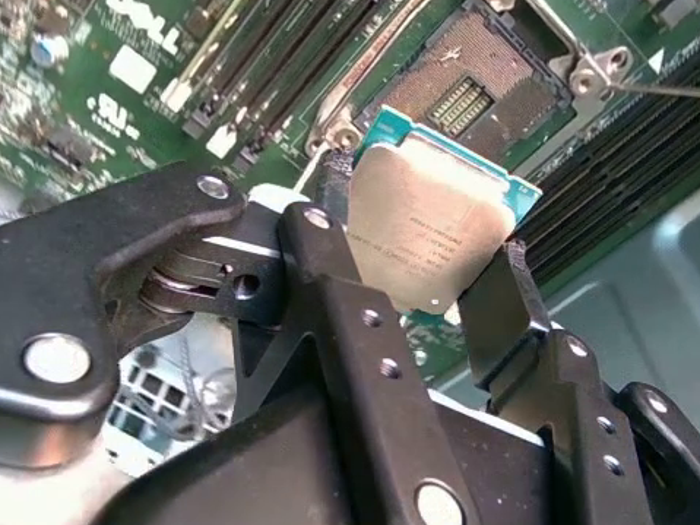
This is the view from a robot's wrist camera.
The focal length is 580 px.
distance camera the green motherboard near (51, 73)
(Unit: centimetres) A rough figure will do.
Maybe 21 centimetres.
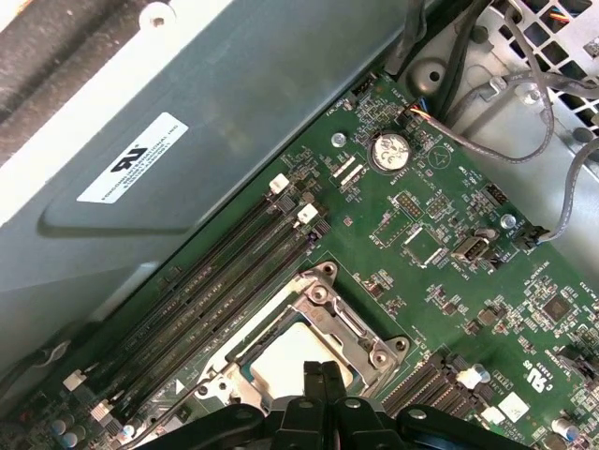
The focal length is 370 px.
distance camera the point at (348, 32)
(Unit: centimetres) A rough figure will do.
Maybe 14 centimetres.
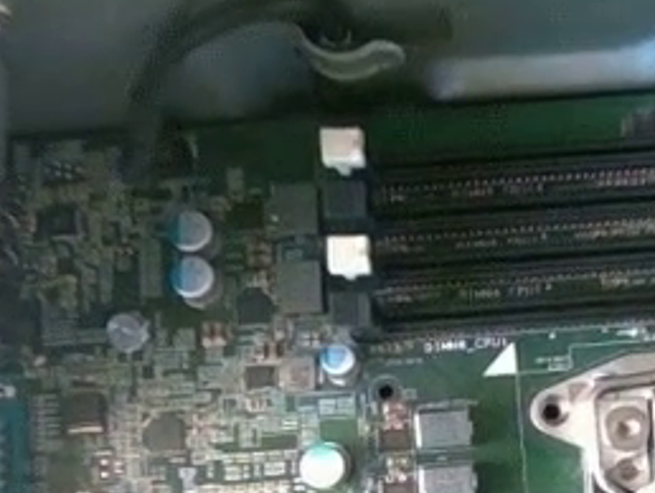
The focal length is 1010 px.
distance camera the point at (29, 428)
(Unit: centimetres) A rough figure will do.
Maybe 20 centimetres.
